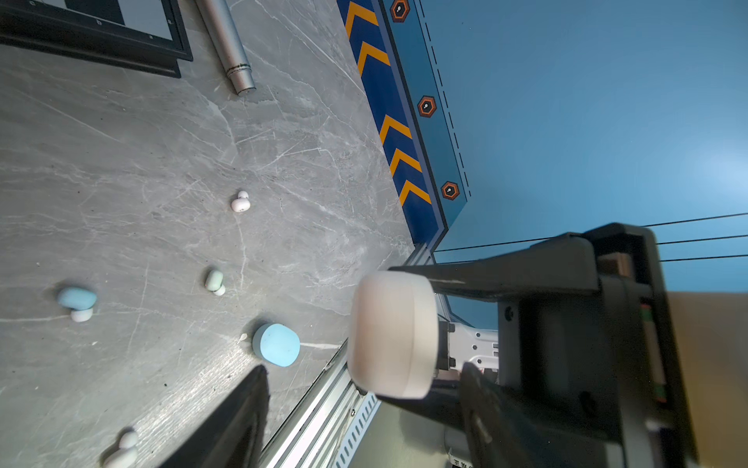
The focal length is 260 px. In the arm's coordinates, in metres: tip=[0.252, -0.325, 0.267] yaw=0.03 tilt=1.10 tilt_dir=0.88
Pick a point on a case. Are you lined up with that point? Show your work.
Case: at (392, 334)
Spot straight below the gripper: (362, 380)
Error right in the picture: about -0.009 m (as if seen from straight overhead; perspective puts the point's pixel right of the landing spot)
Error up in the picture: about 0.016 m
Picture right, in the arm's axes = (cos(yaw), sin(yaw)) = (cos(0.03), sin(0.03)) = (1.000, 0.030)
Picture up, in the arm's axes = (-sin(yaw), cos(yaw)) = (-0.030, 1.000)
Move = error right * picture right + error up * picture up = -0.009 * (1.000, 0.030) + 0.016 * (-0.030, 1.000) = (-0.009, 0.016) m
Goal = tip + move = (0.252, -0.325) + (-0.009, 0.016) = (0.243, -0.309) m
Length of the move = sqrt((-0.009)^2 + 0.016^2) = 0.018 m
Lined up (within 0.02 m)? 0.018 < 0.02, so yes
